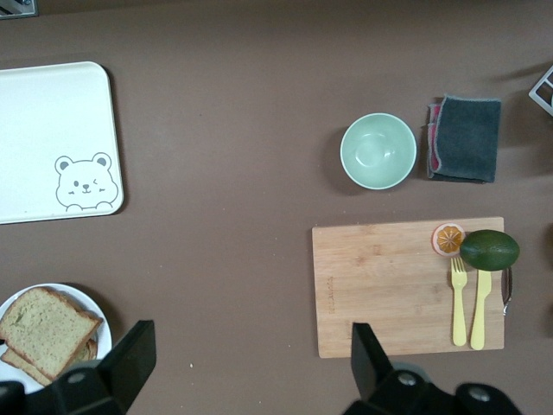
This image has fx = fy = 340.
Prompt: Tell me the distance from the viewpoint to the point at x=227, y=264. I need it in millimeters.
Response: Approximately 605 mm.

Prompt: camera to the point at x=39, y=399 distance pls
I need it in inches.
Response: Somewhere near 4.0 in.

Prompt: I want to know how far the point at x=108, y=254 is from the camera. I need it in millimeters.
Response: 613 mm.

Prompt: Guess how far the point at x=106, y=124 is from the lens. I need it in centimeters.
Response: 58.5 cm from the camera.

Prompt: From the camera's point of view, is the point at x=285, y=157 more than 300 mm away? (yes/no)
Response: yes

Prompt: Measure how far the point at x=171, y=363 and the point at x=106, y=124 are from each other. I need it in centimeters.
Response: 45.3 cm

